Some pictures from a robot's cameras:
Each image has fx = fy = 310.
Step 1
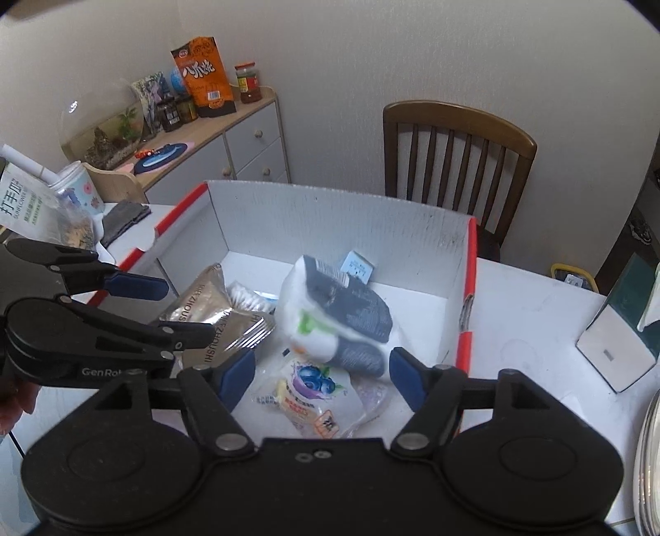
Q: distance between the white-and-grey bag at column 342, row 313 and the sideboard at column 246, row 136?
Roughly 753 millimetres.

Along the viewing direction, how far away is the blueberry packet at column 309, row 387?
Maybe 207 millimetres.

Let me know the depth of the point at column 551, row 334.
I'd say 262 millimetres.

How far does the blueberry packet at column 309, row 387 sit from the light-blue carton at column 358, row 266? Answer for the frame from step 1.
Roughly 140 millimetres in a straight line.

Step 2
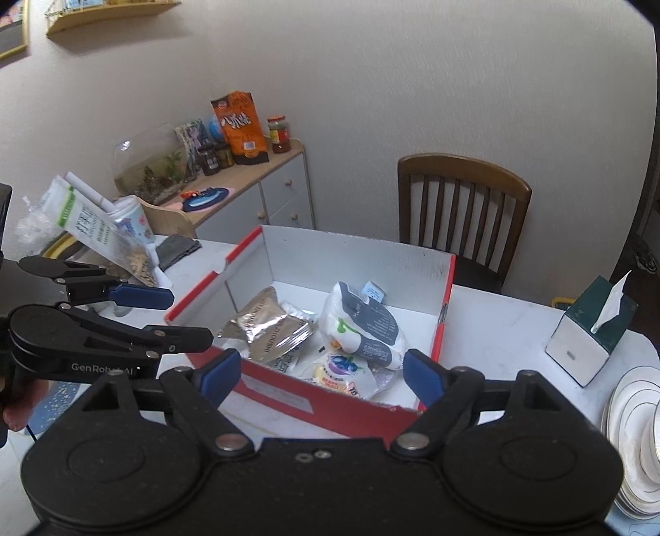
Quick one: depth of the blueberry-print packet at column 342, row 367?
Maybe 309 millimetres.

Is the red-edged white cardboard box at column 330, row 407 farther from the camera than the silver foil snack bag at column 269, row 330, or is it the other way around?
The silver foil snack bag is the farther one.

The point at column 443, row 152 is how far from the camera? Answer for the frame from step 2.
I'd say 888 millimetres.

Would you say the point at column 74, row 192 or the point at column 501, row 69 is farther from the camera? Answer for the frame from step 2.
The more distant is the point at column 501, row 69.

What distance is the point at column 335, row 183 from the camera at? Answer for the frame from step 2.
Looks like 1132 millimetres.

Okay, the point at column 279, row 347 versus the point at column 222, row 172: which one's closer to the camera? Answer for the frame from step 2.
Pretty sure it's the point at column 279, row 347.

